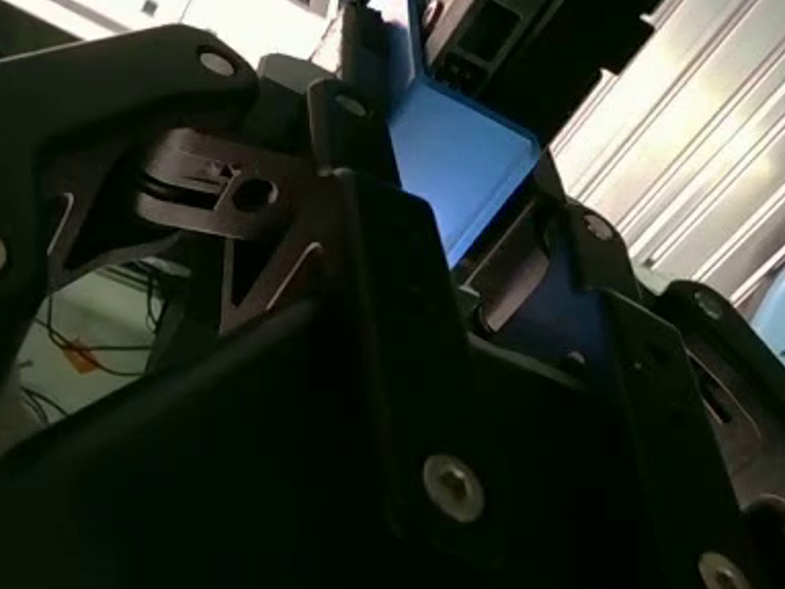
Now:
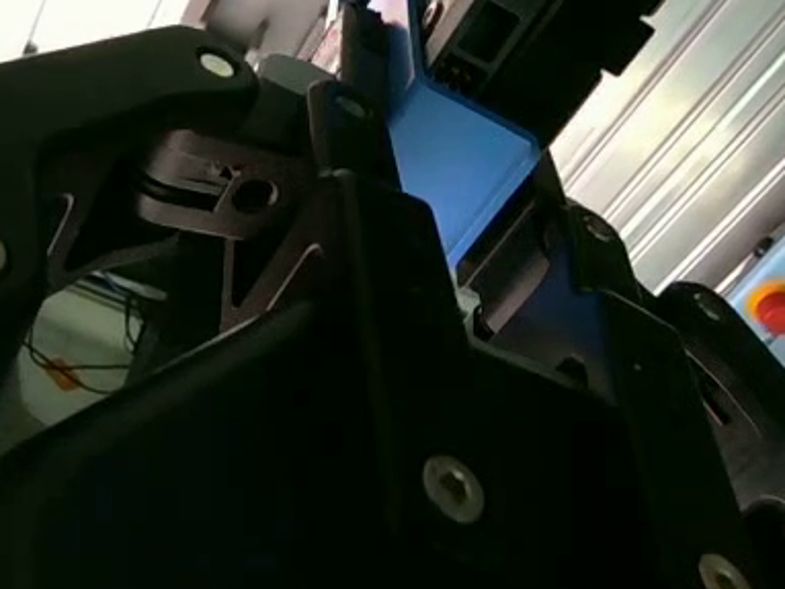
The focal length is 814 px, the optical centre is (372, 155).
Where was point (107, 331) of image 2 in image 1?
[128, 311]
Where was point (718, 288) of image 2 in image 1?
out of view
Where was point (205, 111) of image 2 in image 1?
on the gripper
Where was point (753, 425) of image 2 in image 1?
on the gripper
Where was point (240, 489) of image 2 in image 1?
on the gripper
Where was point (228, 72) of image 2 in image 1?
on the gripper
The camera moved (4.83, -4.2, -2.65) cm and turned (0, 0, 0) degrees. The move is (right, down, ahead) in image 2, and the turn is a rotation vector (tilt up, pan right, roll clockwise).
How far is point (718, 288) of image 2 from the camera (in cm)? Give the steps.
In image 1: out of view, so can't triangulate
Estimated depth ≈ 61.1 cm
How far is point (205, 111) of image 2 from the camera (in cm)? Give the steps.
In image 1: it moves with the camera, so can't triangulate
Estimated depth ≈ 10.2 cm
